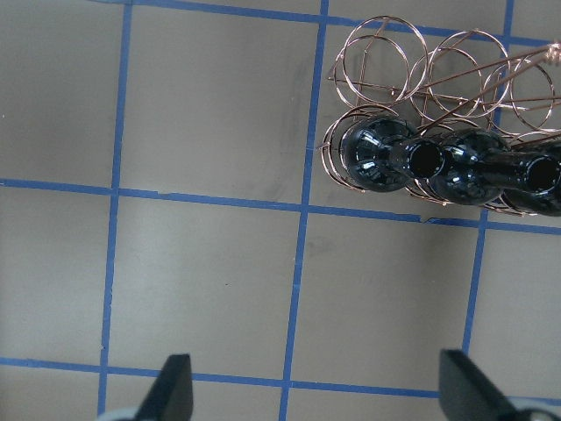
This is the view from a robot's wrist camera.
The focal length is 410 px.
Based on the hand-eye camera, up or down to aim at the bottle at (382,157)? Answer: up
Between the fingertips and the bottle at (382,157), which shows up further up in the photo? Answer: the bottle at (382,157)
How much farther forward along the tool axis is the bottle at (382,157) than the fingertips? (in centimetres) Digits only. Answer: 18.7
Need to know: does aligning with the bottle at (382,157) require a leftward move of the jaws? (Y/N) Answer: N
